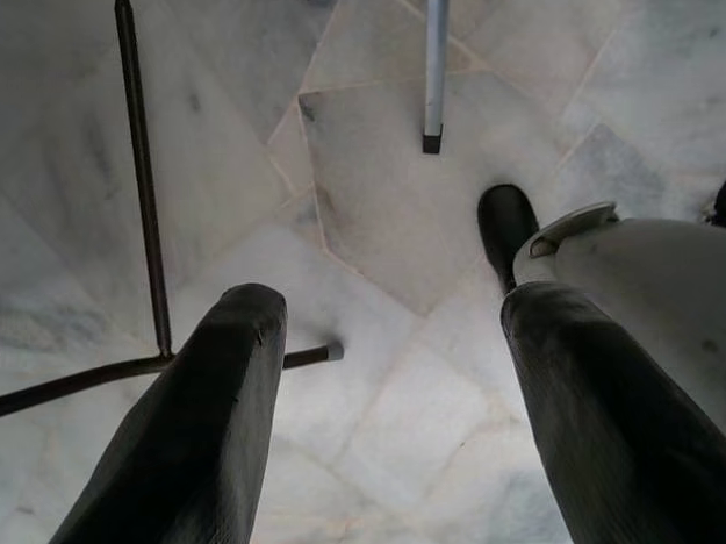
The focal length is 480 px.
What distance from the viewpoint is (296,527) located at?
766 mm

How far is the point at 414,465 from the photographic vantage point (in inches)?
27.69

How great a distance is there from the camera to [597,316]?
0.264 feet

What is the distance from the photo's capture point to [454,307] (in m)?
0.646

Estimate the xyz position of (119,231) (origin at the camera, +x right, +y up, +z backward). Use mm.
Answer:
(-366, 60, -709)

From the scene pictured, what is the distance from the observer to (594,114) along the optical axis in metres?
0.575

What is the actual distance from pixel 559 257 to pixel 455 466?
19.25 inches

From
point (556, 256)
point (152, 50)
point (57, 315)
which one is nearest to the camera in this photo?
point (556, 256)

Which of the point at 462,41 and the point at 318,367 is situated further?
the point at 318,367

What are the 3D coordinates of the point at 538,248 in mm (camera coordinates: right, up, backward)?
(126, 17, -337)

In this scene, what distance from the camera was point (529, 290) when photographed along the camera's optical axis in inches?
3.91

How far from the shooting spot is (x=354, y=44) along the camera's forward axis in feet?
1.971

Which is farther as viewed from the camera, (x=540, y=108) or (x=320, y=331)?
(x=320, y=331)

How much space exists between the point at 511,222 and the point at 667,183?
19.6 cm

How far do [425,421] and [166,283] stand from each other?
0.436 metres

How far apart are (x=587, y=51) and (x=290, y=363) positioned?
1.758ft

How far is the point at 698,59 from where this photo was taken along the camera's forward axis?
0.547 meters

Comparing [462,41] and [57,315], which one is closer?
[462,41]

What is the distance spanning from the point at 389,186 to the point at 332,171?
0.261ft

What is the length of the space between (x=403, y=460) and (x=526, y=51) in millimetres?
584

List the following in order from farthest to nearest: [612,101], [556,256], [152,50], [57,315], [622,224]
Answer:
[57,315]
[152,50]
[612,101]
[556,256]
[622,224]

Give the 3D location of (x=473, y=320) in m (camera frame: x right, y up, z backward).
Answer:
(0.151, -0.066, -0.645)

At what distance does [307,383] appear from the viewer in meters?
0.704
